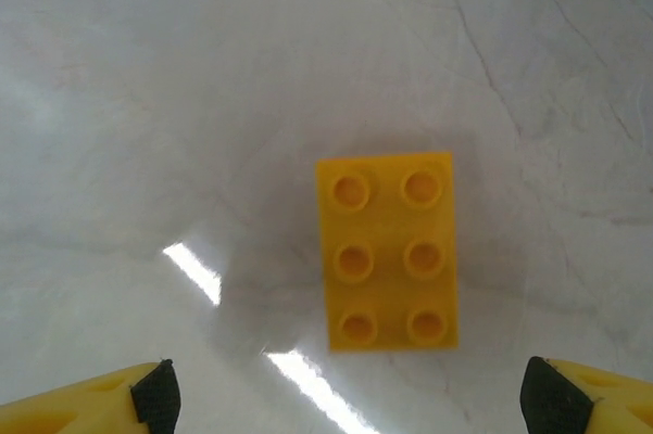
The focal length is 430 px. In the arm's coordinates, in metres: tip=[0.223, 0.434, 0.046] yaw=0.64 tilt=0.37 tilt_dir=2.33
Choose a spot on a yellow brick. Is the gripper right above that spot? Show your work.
Yellow brick: pixel (387, 252)
Spot straight below the gripper: (351, 360)
Offset right in the picture ≈ 0.009 m
Offset up in the picture ≈ 0.027 m
Picture right, in the arm's axes = (cos(yaw), sin(yaw)) = (cos(0.64), sin(0.64)) = (0.802, 0.597)
Picture up, in the arm's axes = (-sin(yaw), cos(yaw)) = (-0.597, 0.802)
Move = offset right × picture right + offset up × picture up = 0.009 × (0.802, 0.597) + 0.027 × (-0.597, 0.802) = (-0.009, 0.027) m
Target = tip + move = (0.223, 0.434) + (-0.009, 0.027) = (0.214, 0.461) m
Distance to move = √((-0.009)² + 0.027²) = 0.028 m
Lined up (within 0.02 m)? 0.028 ≥ 0.02, so no
